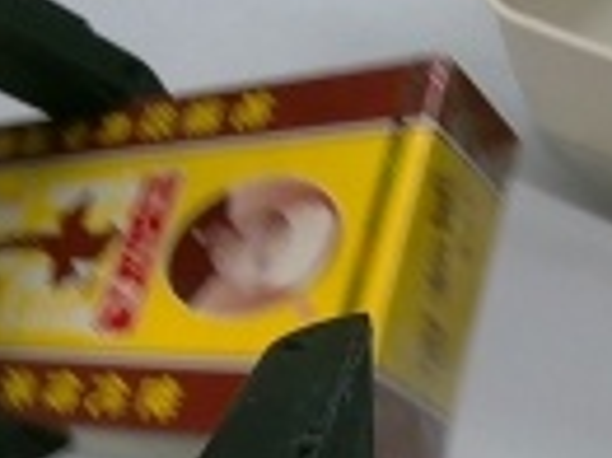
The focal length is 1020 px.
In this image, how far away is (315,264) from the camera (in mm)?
141

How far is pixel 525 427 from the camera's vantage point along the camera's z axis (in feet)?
0.767

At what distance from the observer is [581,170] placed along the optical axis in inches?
11.11

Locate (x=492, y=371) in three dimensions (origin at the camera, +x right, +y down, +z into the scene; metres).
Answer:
(0.047, 0.035, 0.247)

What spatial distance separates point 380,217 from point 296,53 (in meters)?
0.227

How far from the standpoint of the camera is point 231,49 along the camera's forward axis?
37.2 cm

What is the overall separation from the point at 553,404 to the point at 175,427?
0.121m

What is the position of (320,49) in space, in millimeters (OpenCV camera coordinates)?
(7, -60, 357)

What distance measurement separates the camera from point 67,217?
7.12 inches

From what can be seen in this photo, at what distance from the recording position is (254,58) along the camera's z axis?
0.364 meters

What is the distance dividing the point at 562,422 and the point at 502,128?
0.101 metres

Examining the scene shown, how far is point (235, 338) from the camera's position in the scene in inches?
5.66

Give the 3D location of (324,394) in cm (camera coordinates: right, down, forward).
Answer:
(0.2, 1.4, 8.3)

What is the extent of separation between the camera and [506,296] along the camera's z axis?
0.262 metres

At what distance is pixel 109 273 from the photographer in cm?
16.7

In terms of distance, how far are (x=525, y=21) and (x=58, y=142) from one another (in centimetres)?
11.9
